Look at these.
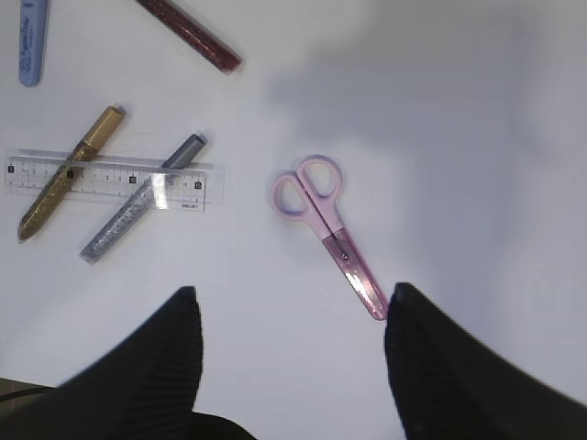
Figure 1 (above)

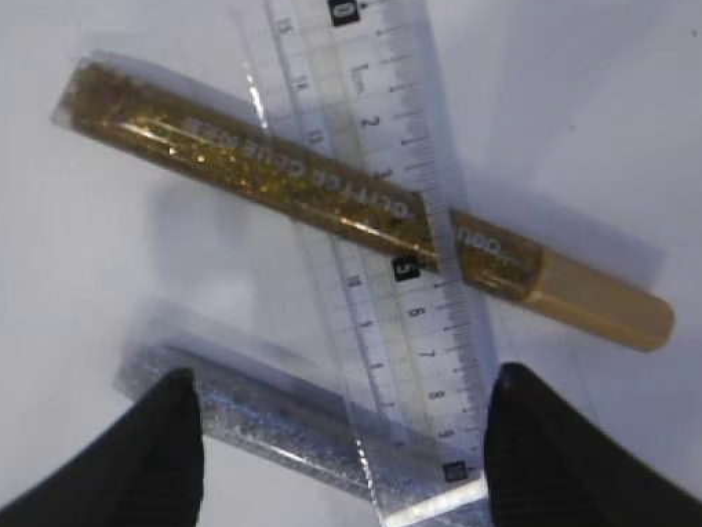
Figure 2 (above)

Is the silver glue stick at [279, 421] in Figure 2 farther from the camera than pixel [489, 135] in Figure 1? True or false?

false

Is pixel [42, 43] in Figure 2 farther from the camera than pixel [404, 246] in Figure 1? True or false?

false

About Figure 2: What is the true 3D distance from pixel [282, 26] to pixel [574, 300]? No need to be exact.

8 centimetres

